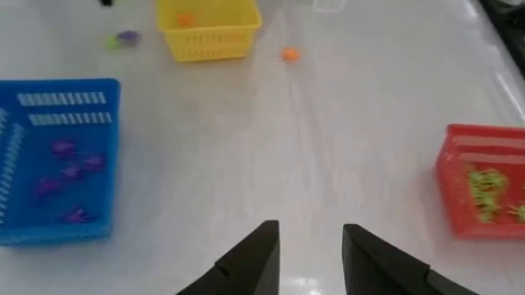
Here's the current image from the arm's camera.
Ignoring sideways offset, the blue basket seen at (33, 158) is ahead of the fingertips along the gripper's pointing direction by 22.9 cm.
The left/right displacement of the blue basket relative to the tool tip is 25.1 cm to the left.
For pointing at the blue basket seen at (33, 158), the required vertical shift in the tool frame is down.
